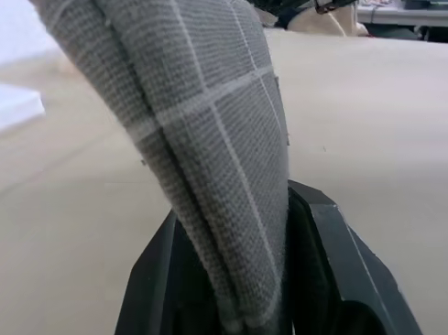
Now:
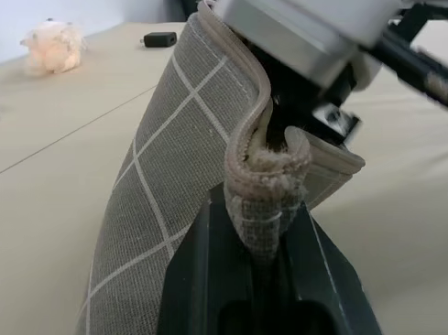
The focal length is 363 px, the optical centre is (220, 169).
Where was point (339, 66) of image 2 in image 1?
moved
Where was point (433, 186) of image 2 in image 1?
[440, 197]
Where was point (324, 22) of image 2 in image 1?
moved
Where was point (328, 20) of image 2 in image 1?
moved
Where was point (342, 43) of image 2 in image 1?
moved
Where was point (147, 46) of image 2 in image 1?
hidden
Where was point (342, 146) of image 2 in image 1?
moved
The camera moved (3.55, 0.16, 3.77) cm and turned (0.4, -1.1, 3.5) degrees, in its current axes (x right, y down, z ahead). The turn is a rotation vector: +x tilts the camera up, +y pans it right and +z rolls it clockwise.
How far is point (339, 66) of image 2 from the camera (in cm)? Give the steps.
In image 1: it moved, so can't triangulate
Depth by eye ≈ 10.0 cm
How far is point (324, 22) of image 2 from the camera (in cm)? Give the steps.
In image 1: it moved, so can't triangulate
Depth by eye ≈ 8.8 cm
